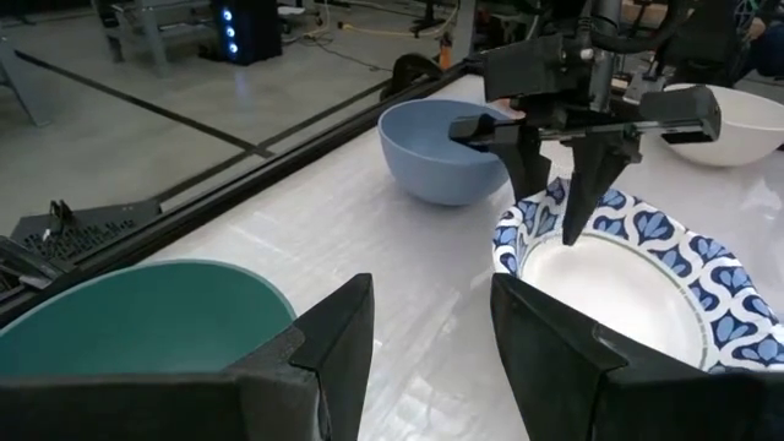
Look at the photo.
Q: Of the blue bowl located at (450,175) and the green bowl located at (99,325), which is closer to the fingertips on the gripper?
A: The green bowl
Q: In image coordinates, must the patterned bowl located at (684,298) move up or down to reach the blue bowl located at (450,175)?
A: Up
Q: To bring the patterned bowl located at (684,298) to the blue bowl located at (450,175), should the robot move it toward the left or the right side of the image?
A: Left
